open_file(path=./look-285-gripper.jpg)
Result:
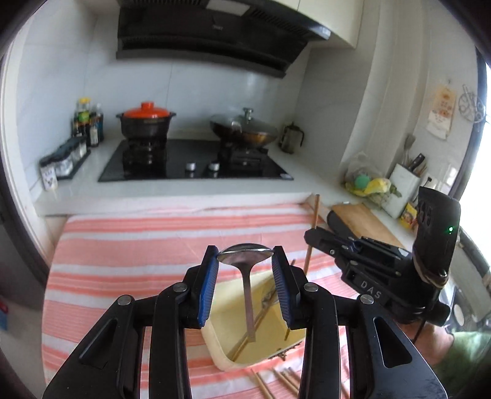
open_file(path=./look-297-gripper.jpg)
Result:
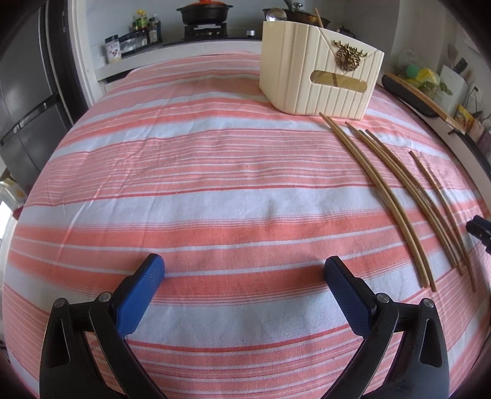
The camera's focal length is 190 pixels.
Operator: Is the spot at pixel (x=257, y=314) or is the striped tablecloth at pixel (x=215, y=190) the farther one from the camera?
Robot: the striped tablecloth at pixel (x=215, y=190)
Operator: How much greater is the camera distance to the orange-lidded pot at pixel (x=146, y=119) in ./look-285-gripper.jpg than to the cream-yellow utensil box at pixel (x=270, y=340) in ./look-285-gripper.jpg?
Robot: 27.4 centimeters
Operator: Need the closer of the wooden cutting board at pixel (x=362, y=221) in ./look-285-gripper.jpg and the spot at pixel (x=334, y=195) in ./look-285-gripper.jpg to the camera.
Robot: the wooden cutting board at pixel (x=362, y=221) in ./look-285-gripper.jpg
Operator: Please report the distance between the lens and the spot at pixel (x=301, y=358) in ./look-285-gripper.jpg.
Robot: 26.6 centimeters
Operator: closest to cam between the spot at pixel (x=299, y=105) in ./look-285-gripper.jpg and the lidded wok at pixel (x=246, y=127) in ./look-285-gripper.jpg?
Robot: the lidded wok at pixel (x=246, y=127) in ./look-285-gripper.jpg
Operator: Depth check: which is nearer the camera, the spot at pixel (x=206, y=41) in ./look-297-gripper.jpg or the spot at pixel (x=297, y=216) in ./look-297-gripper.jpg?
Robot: the spot at pixel (x=297, y=216) in ./look-297-gripper.jpg
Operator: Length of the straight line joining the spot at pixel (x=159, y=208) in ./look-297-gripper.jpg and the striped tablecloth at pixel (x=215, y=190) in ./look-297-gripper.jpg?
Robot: 4.4 centimeters
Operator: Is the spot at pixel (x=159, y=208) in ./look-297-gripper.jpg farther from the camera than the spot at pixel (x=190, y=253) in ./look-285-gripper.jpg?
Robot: no
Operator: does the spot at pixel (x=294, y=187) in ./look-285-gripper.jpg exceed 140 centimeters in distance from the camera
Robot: no
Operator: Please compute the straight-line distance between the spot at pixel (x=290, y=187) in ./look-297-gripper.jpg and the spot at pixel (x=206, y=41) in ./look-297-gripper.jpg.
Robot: 59.6 centimeters
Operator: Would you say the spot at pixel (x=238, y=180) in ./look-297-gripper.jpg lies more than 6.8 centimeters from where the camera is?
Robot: yes
